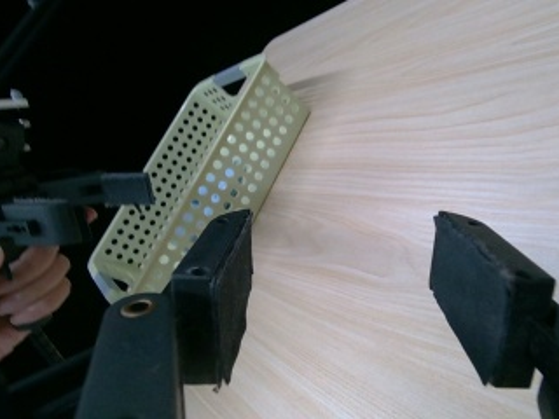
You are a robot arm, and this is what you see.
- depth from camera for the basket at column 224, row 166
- ~15.2 in
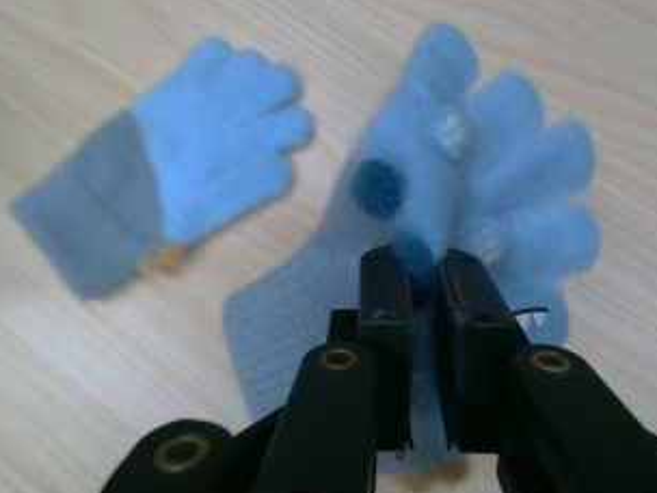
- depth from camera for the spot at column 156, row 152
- ~8.6 in
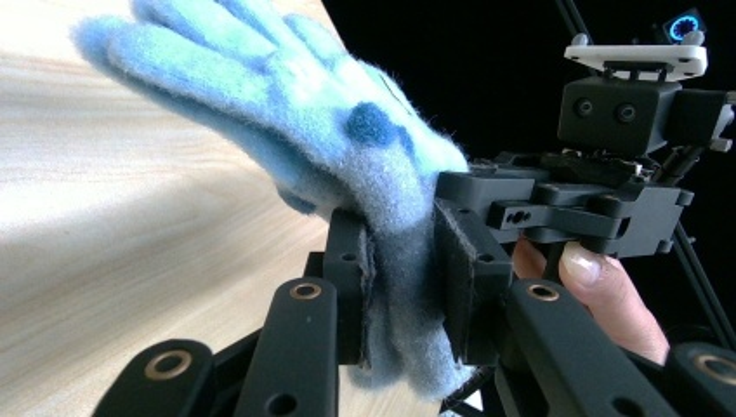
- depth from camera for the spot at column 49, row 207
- ~5.8 in
